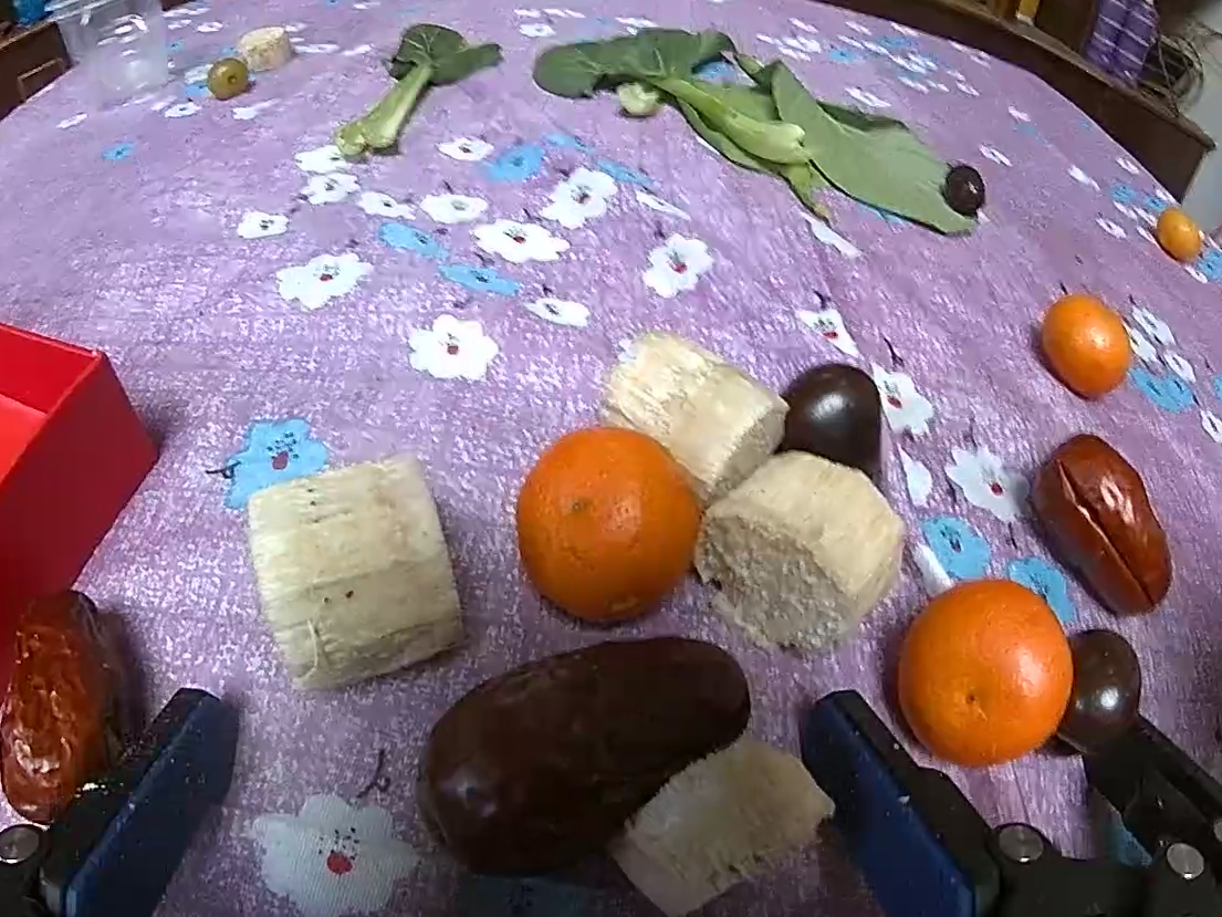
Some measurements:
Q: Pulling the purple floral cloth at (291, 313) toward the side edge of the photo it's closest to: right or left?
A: left
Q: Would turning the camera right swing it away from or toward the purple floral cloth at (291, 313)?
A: away from
